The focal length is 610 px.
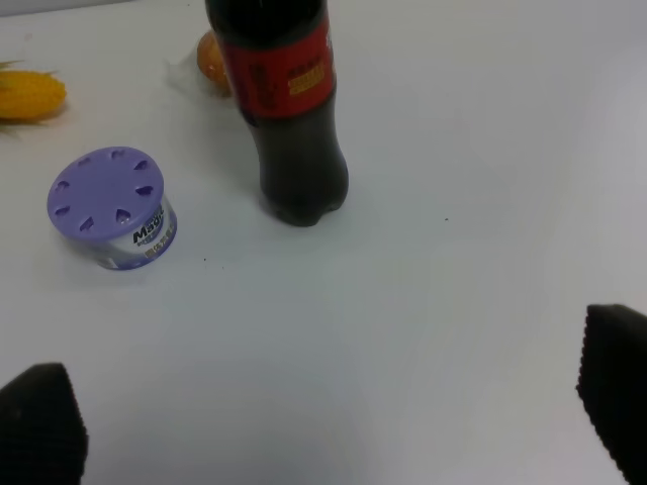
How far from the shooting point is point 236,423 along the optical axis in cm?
37.0

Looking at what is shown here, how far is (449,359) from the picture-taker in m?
0.38

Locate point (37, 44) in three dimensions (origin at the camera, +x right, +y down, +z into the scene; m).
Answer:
(-0.278, -0.198, 0.604)

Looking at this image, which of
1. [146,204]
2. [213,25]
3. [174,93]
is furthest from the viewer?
[174,93]

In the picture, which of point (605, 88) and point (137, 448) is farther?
point (605, 88)

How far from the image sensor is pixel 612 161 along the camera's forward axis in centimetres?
45.9

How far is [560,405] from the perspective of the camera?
1.172 ft

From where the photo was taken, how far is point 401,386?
0.37 meters

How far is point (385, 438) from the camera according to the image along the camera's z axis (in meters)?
0.36

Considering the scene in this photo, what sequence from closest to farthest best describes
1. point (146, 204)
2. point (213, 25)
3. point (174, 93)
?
point (213, 25)
point (146, 204)
point (174, 93)

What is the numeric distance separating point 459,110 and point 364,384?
0.828 ft

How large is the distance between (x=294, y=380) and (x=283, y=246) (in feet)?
0.35

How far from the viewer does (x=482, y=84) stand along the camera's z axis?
1.714ft

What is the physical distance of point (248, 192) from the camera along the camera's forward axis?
479mm

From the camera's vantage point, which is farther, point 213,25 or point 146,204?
point 146,204

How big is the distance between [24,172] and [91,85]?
4.43 inches

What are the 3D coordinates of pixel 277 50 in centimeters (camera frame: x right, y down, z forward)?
(-2.2, -9.7, 30.1)

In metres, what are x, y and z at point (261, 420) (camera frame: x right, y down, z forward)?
(-0.036, 0.105, 0.370)

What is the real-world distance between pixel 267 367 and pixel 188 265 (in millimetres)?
104

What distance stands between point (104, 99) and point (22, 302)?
21.1cm

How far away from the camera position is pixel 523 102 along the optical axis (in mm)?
505

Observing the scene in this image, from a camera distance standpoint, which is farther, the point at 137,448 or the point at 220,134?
the point at 220,134

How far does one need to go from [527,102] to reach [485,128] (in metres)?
0.05
